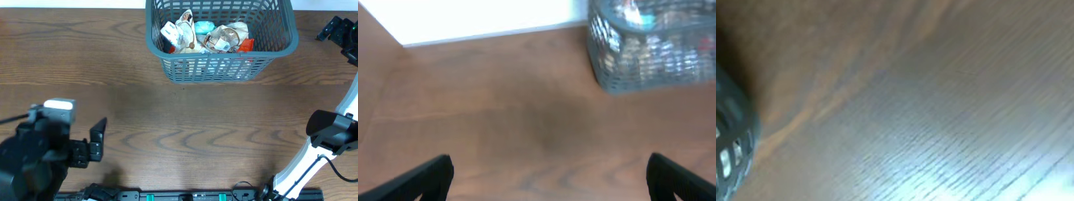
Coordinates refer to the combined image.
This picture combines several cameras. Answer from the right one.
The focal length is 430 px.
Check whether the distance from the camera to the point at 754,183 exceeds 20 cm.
Yes.
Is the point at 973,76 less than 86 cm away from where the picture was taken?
Yes.
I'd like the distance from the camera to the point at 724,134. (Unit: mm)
Roughly 320 mm.
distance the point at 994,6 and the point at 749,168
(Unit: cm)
I get 26.4 cm.
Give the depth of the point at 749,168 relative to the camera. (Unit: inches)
The point at 749,168 sits about 15.8 in away.
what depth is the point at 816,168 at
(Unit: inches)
Depth: 15.5 in.
